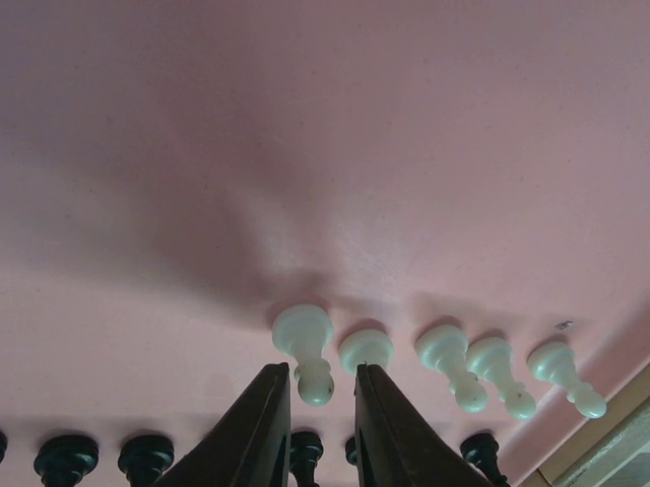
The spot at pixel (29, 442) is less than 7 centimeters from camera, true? no
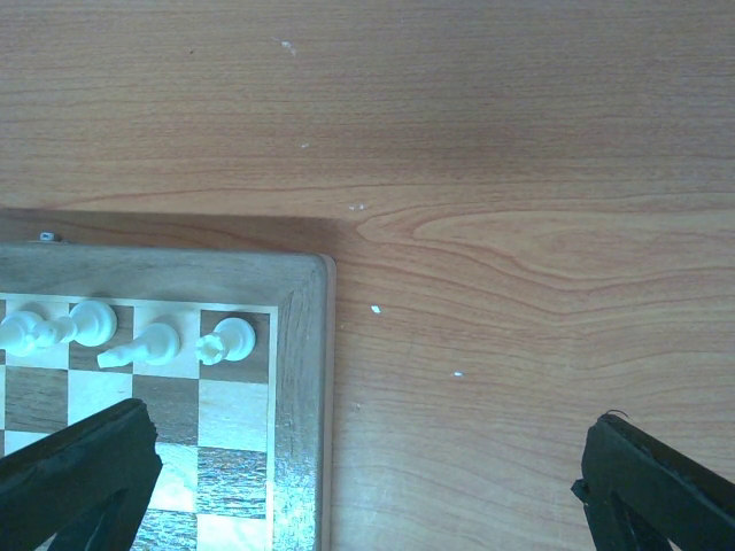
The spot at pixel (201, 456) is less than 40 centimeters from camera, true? yes
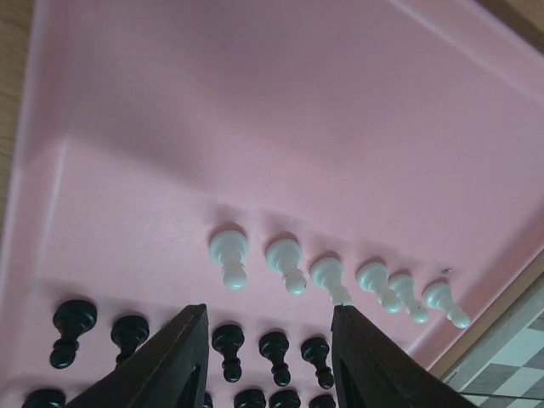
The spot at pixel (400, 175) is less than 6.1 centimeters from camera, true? no
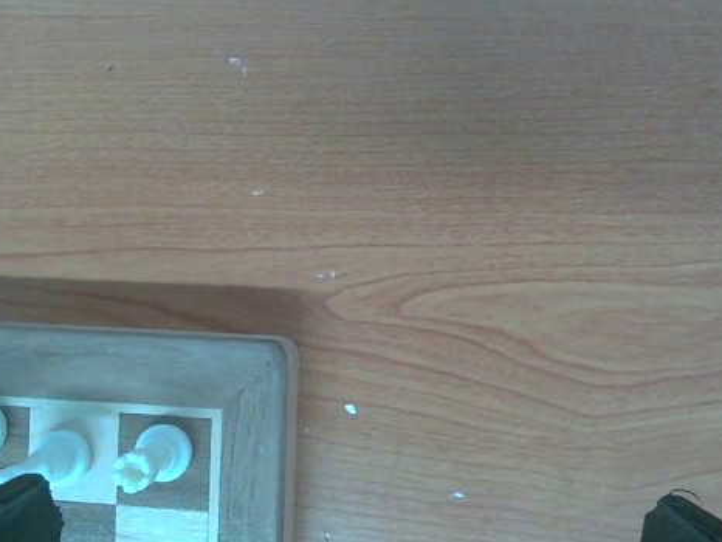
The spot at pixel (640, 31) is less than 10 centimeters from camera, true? no
